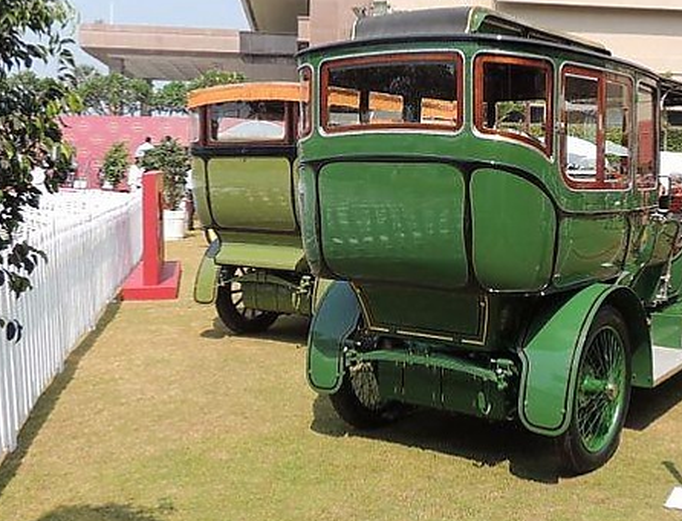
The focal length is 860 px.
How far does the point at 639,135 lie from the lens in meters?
5.72

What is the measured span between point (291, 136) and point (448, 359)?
12.4ft

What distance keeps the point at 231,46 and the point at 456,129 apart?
34024 mm

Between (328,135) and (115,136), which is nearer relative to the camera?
(328,135)

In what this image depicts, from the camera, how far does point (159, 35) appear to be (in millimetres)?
38285

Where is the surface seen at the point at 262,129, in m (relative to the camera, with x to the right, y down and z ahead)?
(-0.76, -1.28, 8.41)

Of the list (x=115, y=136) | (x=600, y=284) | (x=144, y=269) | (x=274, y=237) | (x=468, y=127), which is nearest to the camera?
(x=468, y=127)

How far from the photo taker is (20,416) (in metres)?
6.19

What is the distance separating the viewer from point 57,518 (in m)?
4.80

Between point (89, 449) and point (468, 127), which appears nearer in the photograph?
point (468, 127)

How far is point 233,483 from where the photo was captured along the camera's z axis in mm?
5218

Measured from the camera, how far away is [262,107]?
27.8 feet

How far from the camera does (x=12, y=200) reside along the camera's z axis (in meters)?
3.32

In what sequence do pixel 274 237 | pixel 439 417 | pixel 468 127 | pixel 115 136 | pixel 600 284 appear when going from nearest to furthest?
pixel 468 127, pixel 600 284, pixel 439 417, pixel 274 237, pixel 115 136

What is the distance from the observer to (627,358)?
5.57 meters

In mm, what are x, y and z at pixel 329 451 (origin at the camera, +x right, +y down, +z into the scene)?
(-63, 1232, 5684)

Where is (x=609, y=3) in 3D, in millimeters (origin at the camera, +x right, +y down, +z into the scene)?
(8265, -7935, 25296)

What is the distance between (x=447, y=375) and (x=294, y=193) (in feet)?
11.1

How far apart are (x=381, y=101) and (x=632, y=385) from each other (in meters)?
2.68

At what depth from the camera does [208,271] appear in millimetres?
8980

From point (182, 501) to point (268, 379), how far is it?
2.56 metres

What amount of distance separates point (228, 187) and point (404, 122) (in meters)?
4.20

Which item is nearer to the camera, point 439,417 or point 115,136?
point 439,417
